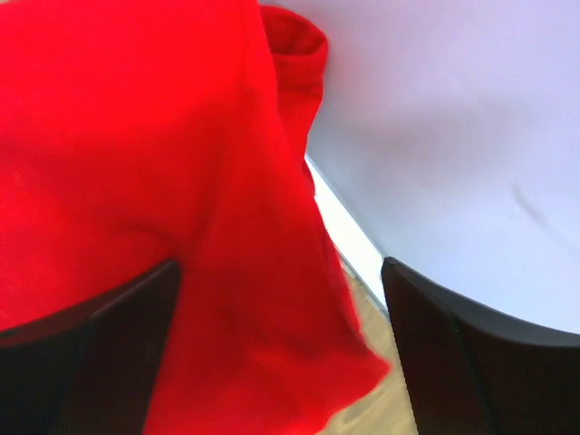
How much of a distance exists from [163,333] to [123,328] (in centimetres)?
3.2

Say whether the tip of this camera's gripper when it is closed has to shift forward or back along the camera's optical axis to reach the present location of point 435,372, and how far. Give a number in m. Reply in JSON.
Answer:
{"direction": "back", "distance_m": 0.055}

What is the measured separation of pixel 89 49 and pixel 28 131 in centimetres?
3.8

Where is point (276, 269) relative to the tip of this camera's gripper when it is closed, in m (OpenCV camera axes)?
(-0.001, 0.002, 0.002)

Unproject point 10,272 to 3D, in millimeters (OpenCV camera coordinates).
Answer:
(-104, 19, 129)

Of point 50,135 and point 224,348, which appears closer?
point 50,135

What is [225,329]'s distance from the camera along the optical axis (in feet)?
0.515

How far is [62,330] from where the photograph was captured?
0.255 feet

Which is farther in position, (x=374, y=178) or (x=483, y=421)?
(x=374, y=178)

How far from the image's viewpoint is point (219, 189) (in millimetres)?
147

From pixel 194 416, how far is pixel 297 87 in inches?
5.86

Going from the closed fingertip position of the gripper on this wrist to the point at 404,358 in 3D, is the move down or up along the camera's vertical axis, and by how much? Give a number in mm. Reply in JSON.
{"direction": "down", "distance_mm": 28}

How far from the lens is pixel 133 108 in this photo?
0.138 metres

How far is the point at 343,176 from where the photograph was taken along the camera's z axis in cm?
17.9

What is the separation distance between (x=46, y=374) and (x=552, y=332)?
0.103m

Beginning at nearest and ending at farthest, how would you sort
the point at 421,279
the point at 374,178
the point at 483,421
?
the point at 483,421, the point at 421,279, the point at 374,178

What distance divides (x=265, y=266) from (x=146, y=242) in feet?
0.164

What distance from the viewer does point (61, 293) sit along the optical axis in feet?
0.446

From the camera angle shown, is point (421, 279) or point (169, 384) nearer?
point (421, 279)

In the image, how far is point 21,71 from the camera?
12.8 cm

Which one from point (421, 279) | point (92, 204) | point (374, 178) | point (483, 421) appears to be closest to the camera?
point (483, 421)

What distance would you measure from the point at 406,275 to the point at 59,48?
0.151 m

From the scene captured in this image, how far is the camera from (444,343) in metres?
0.088

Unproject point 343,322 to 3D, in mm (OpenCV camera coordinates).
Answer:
(23, 46, 159)

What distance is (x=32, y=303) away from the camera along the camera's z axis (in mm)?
132

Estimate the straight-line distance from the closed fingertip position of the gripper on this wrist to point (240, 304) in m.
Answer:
0.026

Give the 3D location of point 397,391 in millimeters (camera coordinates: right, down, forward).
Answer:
(63, 104, 212)
